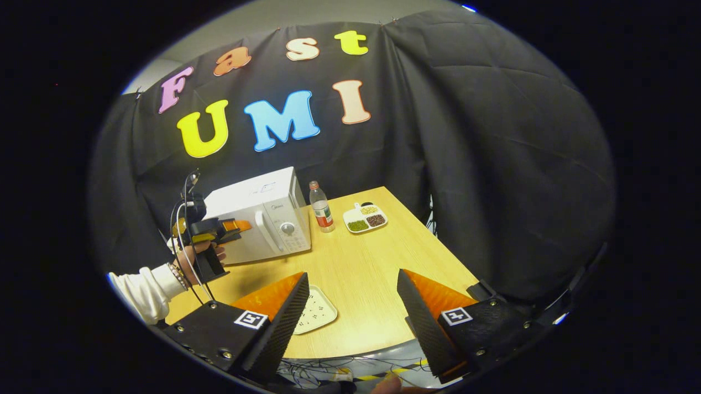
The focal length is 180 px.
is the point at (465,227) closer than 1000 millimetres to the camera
Yes

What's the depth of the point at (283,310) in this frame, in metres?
0.078 metres or so.

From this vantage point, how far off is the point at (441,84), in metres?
I'd estimate 0.566 metres.

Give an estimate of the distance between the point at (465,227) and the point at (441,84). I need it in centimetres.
Estimated: 75.8 centimetres.

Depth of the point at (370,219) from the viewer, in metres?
It's about 0.664 metres away.

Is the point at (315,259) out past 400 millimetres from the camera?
Yes

